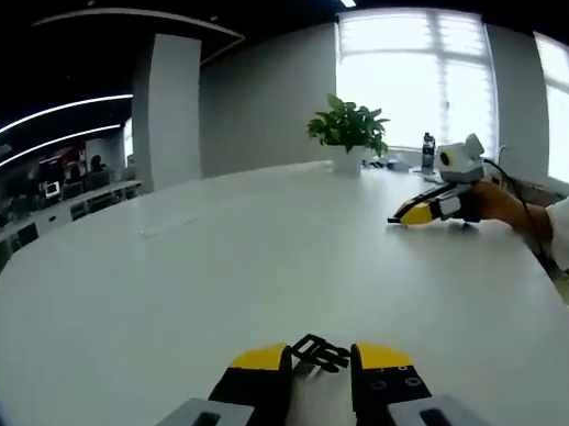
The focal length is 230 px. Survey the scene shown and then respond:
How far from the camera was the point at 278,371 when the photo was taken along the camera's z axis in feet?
0.247

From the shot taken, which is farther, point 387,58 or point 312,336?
point 387,58

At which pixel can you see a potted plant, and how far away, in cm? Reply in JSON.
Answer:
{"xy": [349, 129], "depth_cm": 93.0}

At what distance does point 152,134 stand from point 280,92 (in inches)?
65.99

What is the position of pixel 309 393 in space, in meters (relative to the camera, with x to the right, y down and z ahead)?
(0.011, 0.099, 0.100)

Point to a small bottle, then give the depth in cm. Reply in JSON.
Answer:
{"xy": [426, 150], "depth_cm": 109.8}

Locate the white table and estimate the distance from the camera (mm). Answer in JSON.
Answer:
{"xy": [226, 258], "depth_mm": 273}

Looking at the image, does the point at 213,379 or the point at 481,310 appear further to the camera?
the point at 481,310

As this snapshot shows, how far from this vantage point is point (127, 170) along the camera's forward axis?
3890mm

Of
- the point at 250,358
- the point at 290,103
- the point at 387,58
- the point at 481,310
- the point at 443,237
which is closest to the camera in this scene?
the point at 250,358

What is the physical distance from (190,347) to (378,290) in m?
0.166

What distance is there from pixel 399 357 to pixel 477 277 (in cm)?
19.5

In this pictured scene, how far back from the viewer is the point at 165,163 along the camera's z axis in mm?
2612

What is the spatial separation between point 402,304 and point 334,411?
0.370 ft

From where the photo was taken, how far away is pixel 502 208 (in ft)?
0.898

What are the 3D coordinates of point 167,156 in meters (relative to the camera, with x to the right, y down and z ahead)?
(-1.484, -0.737, 2.620)

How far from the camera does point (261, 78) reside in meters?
2.853

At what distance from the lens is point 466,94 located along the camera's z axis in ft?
5.092

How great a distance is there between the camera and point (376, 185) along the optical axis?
0.724 m

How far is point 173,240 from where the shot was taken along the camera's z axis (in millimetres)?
339
